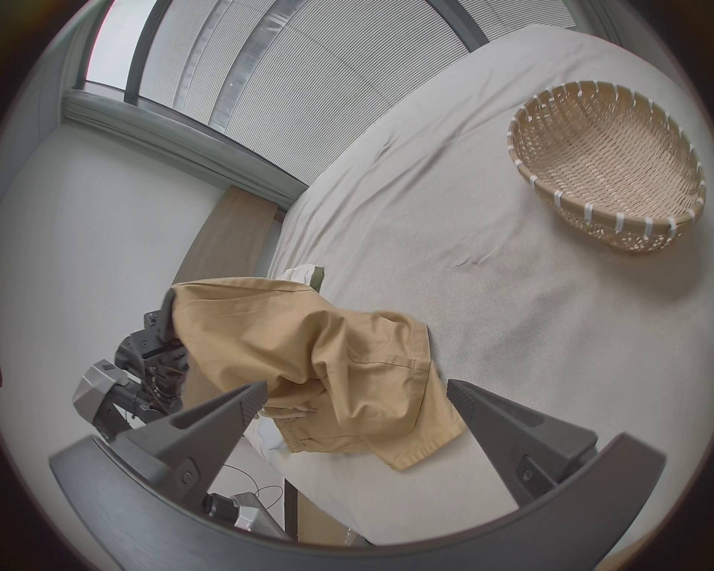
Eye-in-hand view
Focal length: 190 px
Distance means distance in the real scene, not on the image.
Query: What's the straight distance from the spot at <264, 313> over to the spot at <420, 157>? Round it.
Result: 0.48 meters
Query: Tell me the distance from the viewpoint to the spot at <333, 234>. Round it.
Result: 0.61 meters
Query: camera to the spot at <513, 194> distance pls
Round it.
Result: 0.21 meters
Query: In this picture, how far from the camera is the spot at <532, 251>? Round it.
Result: 0.18 meters
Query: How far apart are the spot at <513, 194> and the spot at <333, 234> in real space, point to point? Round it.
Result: 0.49 meters
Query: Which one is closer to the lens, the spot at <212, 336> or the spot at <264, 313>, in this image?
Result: the spot at <212, 336>
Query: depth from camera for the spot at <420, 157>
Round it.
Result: 0.41 meters
